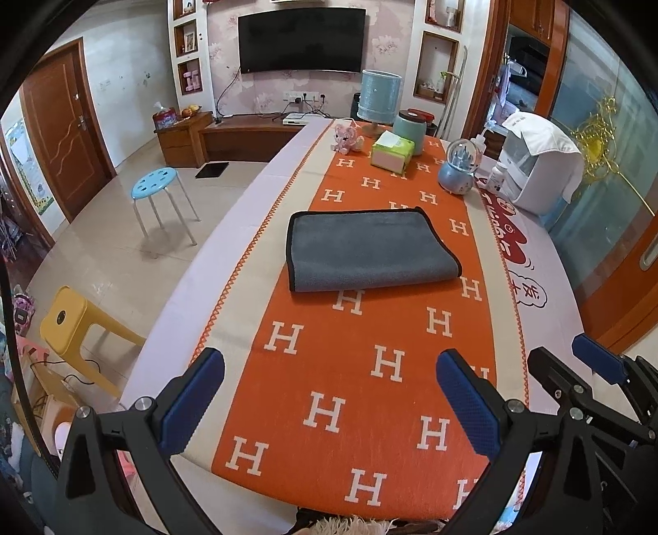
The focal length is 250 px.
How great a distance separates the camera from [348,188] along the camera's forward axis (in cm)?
57.3

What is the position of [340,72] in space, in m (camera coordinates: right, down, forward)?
(0.107, -1.746, 1.618)

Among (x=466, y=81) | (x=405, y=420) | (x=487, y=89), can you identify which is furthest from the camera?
(x=466, y=81)

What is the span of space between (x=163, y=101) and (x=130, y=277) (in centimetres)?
287.8

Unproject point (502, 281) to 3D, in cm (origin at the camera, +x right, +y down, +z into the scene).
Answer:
(35.4, 0.6, 42.5)

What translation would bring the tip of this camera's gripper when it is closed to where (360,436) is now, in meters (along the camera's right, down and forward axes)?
(0.040, 0.159, 0.137)

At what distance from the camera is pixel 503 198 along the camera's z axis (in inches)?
24.95

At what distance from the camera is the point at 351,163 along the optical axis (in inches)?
25.77

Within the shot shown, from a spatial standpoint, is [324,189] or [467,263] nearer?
[467,263]

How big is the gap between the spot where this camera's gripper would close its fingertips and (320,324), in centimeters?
23.2

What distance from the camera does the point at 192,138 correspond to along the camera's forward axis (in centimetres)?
183.5

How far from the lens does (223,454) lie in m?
0.239

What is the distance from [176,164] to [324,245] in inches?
99.17

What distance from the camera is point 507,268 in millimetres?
448

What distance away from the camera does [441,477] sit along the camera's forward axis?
0.227 metres

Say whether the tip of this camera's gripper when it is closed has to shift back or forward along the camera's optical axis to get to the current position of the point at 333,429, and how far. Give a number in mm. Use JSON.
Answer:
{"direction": "forward", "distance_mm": 142}

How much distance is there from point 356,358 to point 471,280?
27.2cm

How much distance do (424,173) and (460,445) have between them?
26.66 inches

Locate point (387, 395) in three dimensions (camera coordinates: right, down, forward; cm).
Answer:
(7.8, 15.2, 30.1)

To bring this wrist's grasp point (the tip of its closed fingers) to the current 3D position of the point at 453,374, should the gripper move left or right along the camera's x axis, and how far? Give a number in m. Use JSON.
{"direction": "right", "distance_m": 0.053}

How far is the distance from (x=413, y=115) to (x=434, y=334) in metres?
0.655

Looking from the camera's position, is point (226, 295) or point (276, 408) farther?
point (226, 295)

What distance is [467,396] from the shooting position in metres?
0.078

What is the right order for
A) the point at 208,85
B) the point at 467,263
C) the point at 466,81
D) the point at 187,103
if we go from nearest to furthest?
1. the point at 467,263
2. the point at 466,81
3. the point at 208,85
4. the point at 187,103

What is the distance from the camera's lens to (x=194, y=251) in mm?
1439

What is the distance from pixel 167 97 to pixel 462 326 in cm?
413.6

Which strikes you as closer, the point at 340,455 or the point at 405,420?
the point at 340,455
